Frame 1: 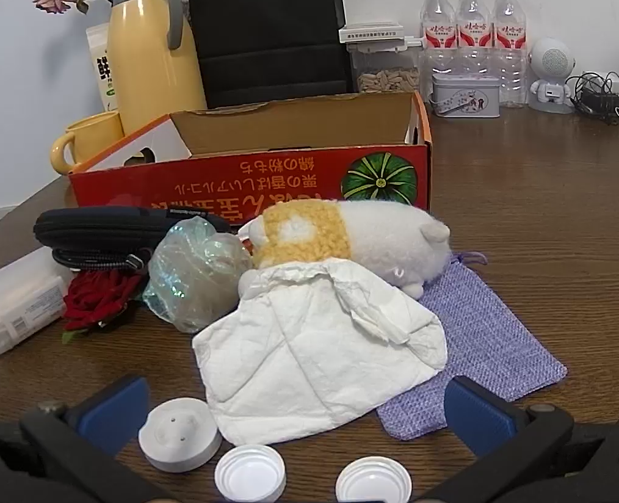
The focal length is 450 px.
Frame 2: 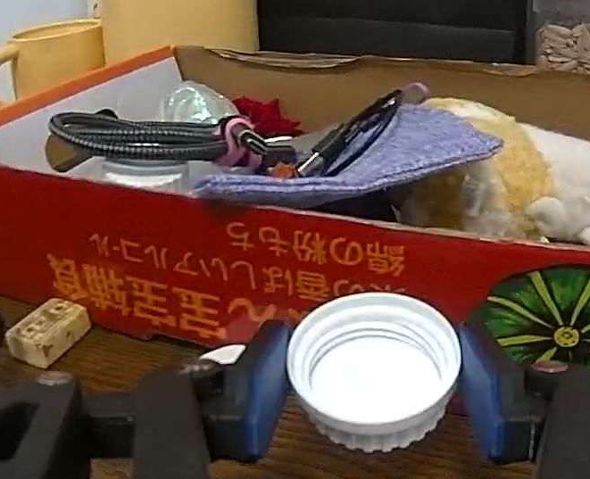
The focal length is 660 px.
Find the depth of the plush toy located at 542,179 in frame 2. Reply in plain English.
The camera's distance to the plush toy located at 542,179 in frame 2 comes out to 22.8 cm.
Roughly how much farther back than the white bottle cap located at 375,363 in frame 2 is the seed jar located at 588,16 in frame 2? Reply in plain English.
Along the depth axis, the seed jar located at 588,16 in frame 2 lies beyond the white bottle cap located at 375,363 in frame 2 by 35.6 cm.
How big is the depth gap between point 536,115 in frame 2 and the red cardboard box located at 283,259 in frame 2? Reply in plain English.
Point 536,115 in frame 2 is more remote from the camera than the red cardboard box located at 283,259 in frame 2 by 16.4 cm.
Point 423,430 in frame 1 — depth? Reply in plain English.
Point 423,430 in frame 1 has a depth from the camera of 18.7 cm.
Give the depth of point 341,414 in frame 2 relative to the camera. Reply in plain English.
Point 341,414 in frame 2 lies at roughly 12.6 cm from the camera.
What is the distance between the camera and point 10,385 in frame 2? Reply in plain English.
From the lens, point 10,385 in frame 2 is about 24.2 cm away.
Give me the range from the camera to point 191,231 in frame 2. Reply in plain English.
Looking through the camera, point 191,231 in frame 2 is about 22.2 cm away.
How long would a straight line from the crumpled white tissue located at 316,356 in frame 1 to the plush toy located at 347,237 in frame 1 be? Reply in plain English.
The vector from the crumpled white tissue located at 316,356 in frame 1 to the plush toy located at 347,237 in frame 1 has a length of 8.1 cm.
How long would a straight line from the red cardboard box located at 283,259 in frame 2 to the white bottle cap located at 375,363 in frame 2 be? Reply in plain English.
distance from the red cardboard box located at 283,259 in frame 2 to the white bottle cap located at 375,363 in frame 2 is roughly 7.6 cm
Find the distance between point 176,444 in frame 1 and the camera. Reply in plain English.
Looking through the camera, point 176,444 in frame 1 is about 19.1 cm away.
